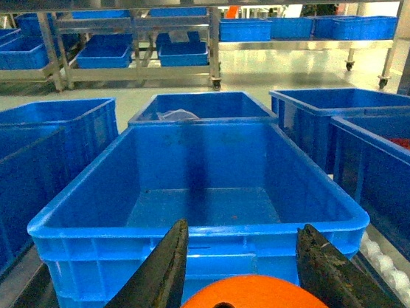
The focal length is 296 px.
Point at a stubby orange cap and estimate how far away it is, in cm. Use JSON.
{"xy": [249, 304], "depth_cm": 6.4}
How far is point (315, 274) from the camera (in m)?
0.082
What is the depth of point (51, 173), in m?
0.635
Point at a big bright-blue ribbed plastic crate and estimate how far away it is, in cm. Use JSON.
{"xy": [201, 231], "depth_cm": 26.9}
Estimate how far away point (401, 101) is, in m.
0.886
